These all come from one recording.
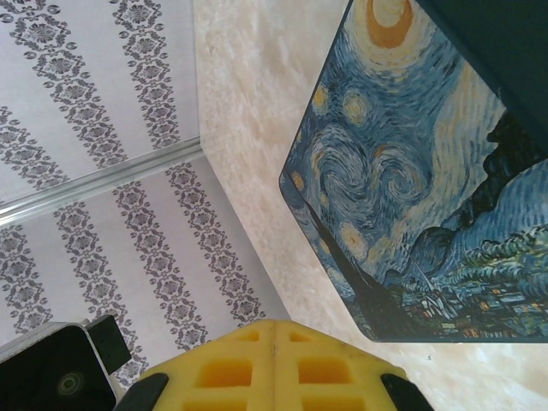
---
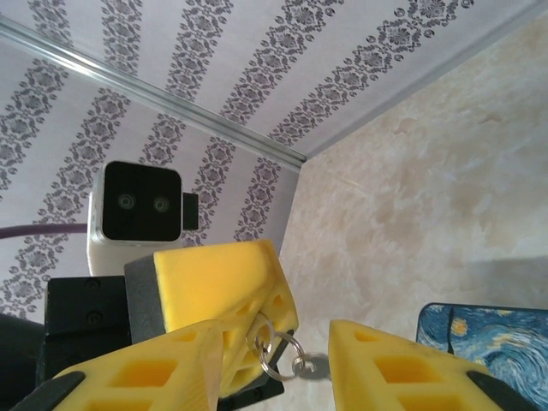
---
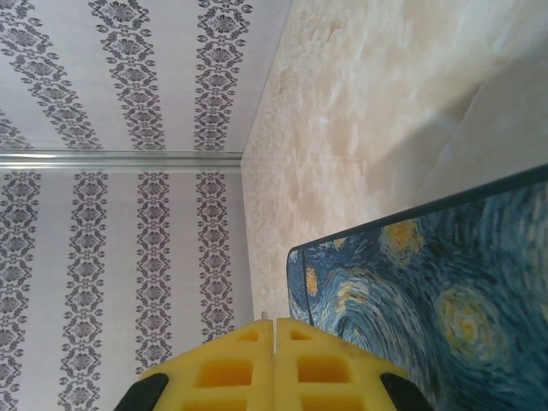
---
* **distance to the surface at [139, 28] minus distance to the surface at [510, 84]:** 32.4 centimeters
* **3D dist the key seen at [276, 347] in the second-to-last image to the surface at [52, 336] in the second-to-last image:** 8.6 centimeters
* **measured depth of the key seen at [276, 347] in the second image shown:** 12.6 centimeters
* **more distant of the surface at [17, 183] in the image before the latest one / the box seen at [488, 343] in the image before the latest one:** The surface at [17, 183] in the image before the latest one
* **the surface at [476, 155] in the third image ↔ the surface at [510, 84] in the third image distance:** 3.1 centimeters
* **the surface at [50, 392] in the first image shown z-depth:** 11.8 centimeters
